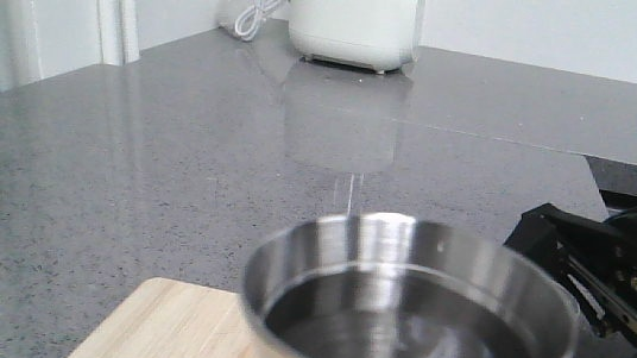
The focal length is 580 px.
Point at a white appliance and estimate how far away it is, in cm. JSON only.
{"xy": [373, 35], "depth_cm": 89.0}
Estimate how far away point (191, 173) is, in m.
0.508
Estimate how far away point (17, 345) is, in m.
0.293
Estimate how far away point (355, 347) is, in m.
0.110
